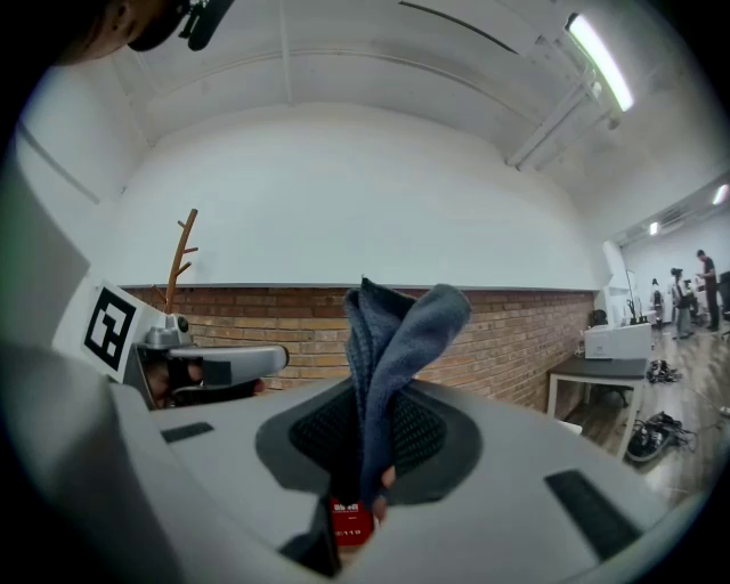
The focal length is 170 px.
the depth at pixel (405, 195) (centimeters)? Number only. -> 89.9
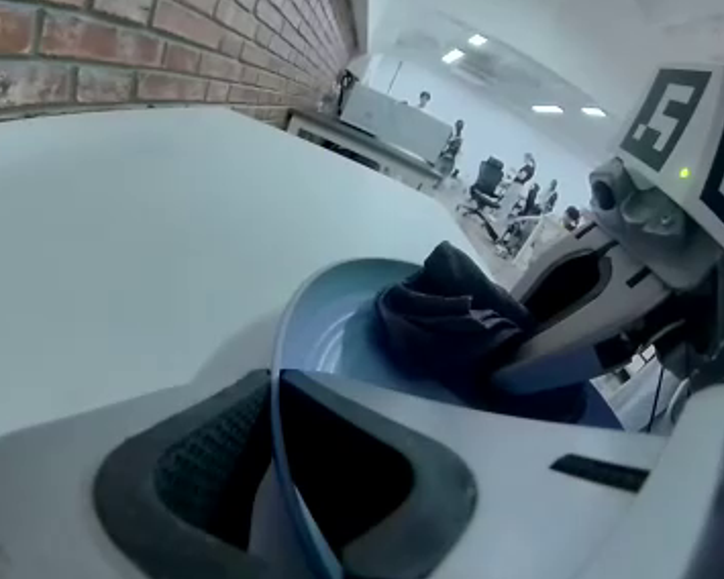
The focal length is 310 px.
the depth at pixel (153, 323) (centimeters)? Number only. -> 14.1
